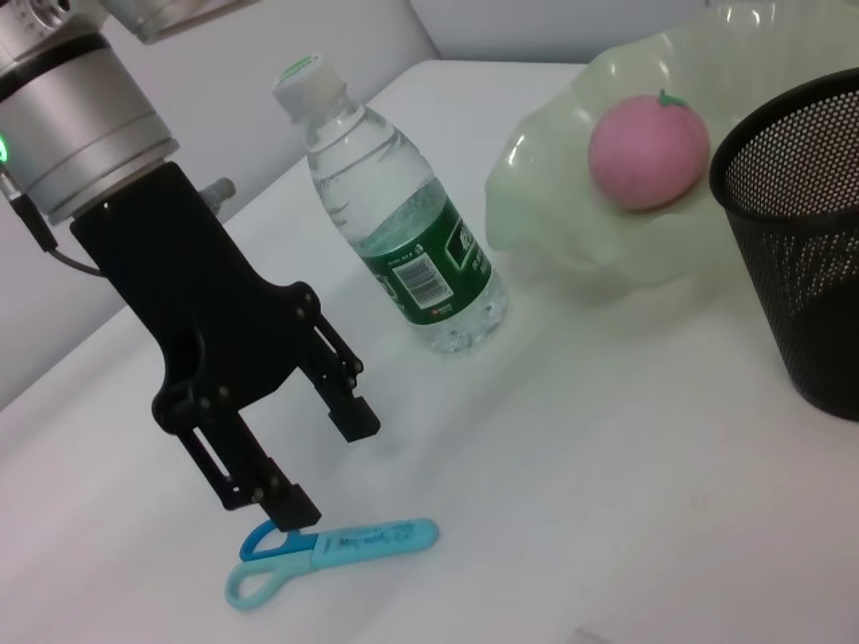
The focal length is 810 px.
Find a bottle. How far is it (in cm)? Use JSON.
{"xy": [399, 255], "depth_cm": 42.6}
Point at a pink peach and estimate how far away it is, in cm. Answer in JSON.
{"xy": [648, 141], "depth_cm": 43.8}
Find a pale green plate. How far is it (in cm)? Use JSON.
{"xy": [564, 234], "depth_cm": 47.5}
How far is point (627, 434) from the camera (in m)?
0.365
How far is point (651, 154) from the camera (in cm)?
43.7
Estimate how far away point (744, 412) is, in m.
0.341
